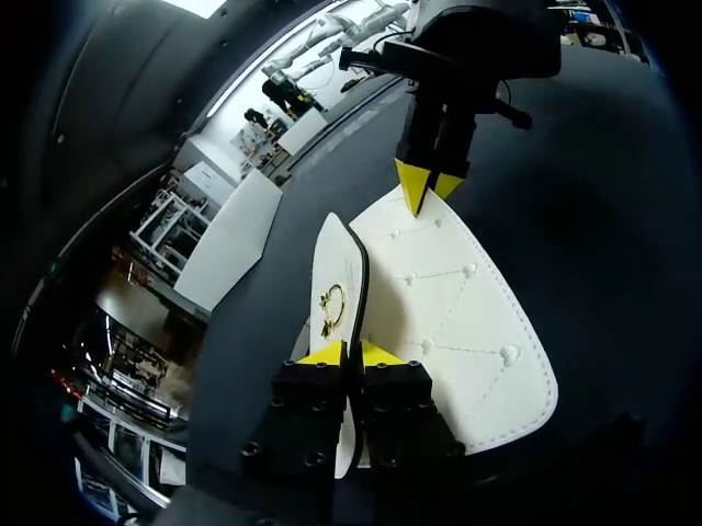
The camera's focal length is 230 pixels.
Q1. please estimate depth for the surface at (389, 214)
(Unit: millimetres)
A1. Somewhere near 186 millimetres.

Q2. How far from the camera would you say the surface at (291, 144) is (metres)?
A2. The camera is 1.359 metres from the surface at (291, 144).

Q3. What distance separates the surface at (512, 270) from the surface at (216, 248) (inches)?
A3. ~22.0 inches

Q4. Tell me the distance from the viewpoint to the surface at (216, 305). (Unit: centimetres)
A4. Depth: 60.9 centimetres.

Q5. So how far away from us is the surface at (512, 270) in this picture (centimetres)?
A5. I'd estimate 13.5 centimetres.

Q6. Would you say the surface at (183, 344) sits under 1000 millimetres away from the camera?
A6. no

